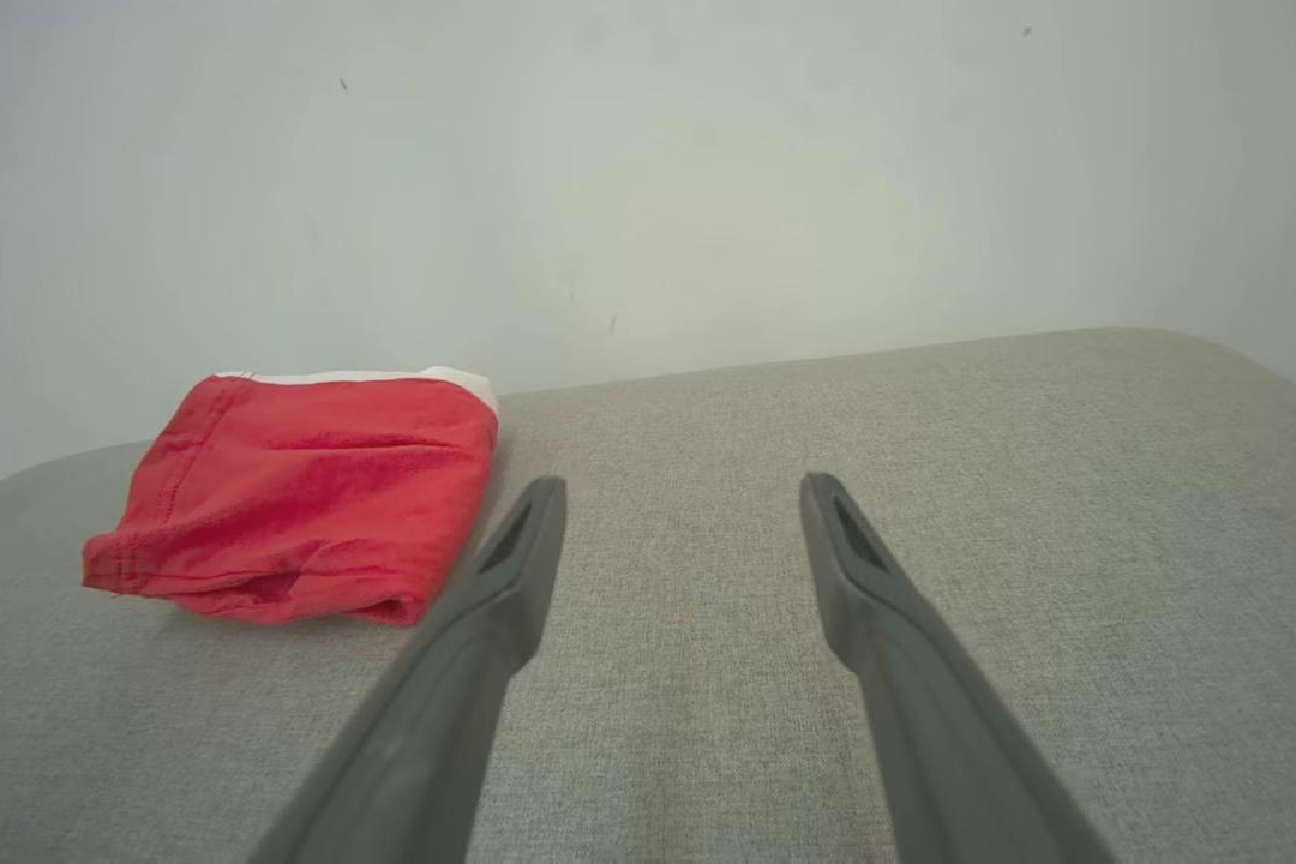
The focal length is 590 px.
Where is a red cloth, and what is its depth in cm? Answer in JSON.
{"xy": [305, 490], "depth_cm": 26.3}
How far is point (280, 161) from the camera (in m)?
0.526
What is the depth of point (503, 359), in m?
0.616
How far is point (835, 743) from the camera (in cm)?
18.2
